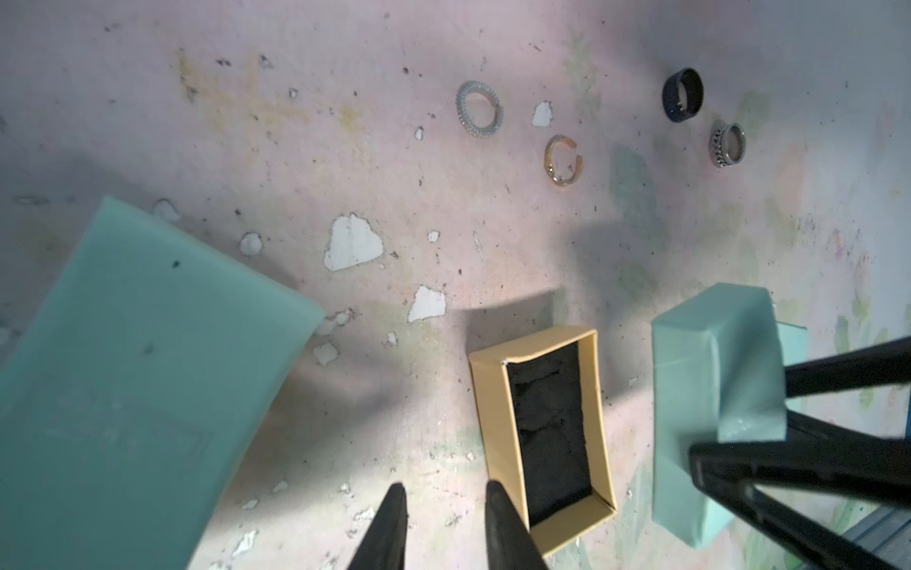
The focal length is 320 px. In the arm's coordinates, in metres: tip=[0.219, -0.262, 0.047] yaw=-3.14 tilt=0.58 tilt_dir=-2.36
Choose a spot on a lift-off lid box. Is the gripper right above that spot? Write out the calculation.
Lift-off lid box: pixel (542, 435)
Spot straight below the gripper: (409, 436)
Error right in the picture ≈ 0.054 m
Error up in the picture ≈ -0.004 m
Picture right, in the arm's axes = (cos(yaw), sin(yaw)) = (cos(-3.14), sin(-3.14)) = (-1.000, -0.002)
Picture up, in the arm's axes = (-sin(yaw), cos(yaw)) = (0.002, -1.000)
Move = error right · picture right + error up · picture up = 0.054 · (-1.000, -0.002) + (-0.004) · (0.002, -1.000) = (-0.054, 0.004) m
Goal = tip + move = (0.219, -0.262) + (-0.054, 0.004) = (0.165, -0.258) m
Length of the move = √((-0.054)² + 0.004²) = 0.054 m
Lined up (within 0.02 m)? 0.054 ≥ 0.02, so no
